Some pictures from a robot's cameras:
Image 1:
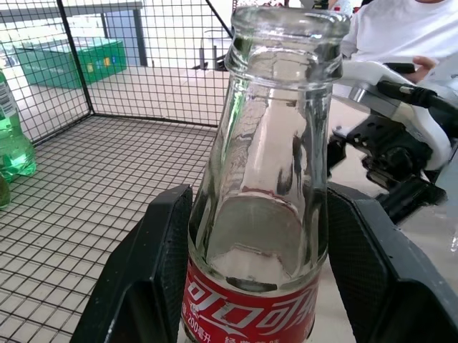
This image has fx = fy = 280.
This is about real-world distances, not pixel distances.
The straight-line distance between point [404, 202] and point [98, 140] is 360 mm.
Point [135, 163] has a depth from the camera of 333 mm.
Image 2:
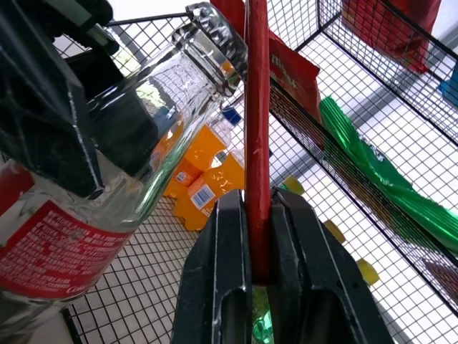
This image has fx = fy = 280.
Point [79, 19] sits 109 mm from the camera.
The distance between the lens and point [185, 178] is 395 mm.
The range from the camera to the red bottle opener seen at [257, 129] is 78 mm.
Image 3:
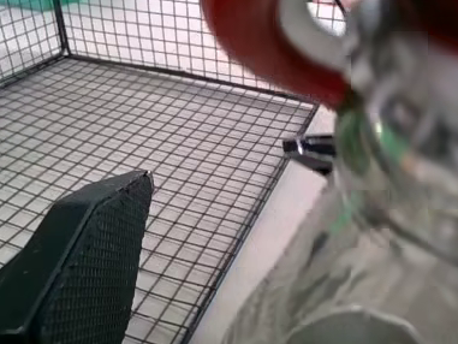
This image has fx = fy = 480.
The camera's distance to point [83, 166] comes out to 322 mm.
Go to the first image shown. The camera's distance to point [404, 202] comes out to 168 mm.
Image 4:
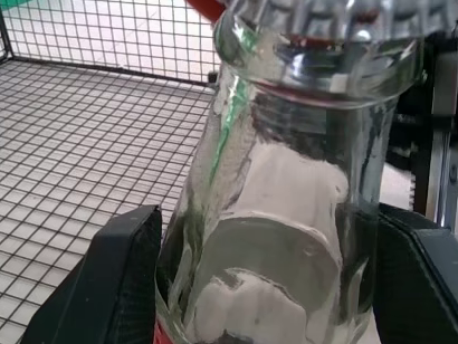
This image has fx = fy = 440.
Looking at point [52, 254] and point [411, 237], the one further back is point [52, 254].
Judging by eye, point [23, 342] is 62 mm from the camera.
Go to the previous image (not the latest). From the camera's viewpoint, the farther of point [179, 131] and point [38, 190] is point [179, 131].
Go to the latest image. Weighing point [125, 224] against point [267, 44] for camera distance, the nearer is point [267, 44].
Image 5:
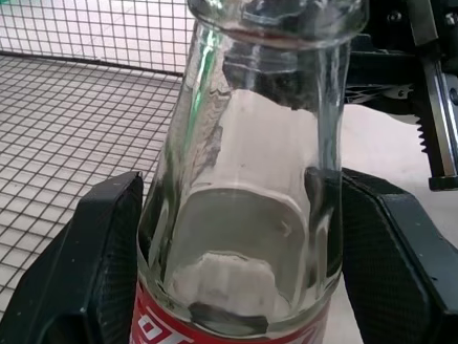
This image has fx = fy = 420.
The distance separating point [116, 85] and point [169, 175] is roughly 333 mm.
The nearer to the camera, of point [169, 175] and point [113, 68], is point [169, 175].
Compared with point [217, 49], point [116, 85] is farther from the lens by 317 mm.
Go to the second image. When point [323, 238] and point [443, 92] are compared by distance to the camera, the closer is point [323, 238].
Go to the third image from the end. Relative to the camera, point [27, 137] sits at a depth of 351 mm.
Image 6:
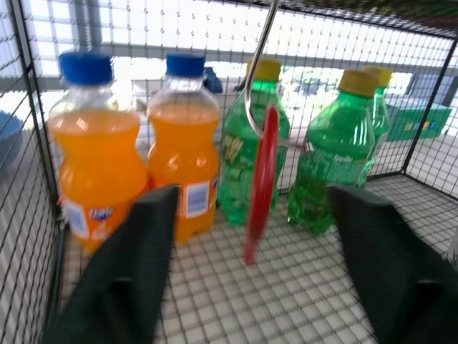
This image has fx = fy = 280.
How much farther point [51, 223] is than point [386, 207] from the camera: 176 mm.
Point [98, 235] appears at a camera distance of 208 mm.
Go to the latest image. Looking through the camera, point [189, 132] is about 214 mm away.
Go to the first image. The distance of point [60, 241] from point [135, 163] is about 126 mm.
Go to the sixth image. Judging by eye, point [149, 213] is 75 mm from the camera.
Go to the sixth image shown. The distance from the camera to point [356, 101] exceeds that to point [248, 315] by 42 mm.
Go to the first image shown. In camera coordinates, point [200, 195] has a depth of 89 mm.
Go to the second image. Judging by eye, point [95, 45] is 130 mm from the camera.
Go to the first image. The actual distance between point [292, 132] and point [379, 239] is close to 35 mm.
